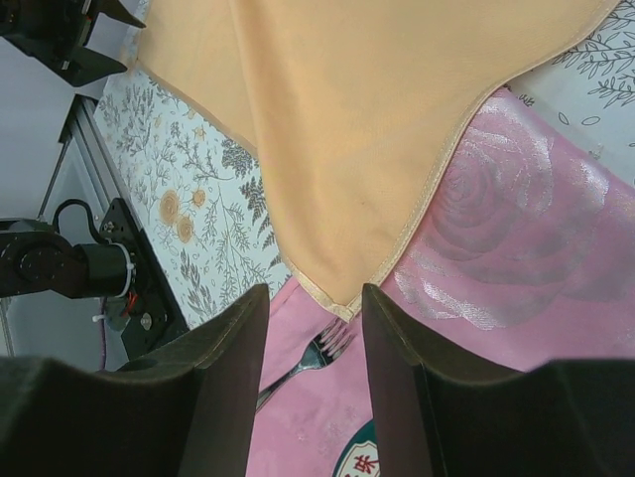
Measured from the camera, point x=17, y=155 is sixty-two centimetres away.
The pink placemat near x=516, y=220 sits twenty centimetres from the camera.
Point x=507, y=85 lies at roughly twenty-two centimetres from the camera.
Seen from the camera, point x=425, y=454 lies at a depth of seven centimetres.
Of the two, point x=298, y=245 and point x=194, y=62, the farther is point x=194, y=62.
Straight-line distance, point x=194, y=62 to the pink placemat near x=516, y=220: thirty-six centimetres.
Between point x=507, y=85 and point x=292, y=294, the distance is twenty centimetres.
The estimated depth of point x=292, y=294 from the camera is thirty centimetres.
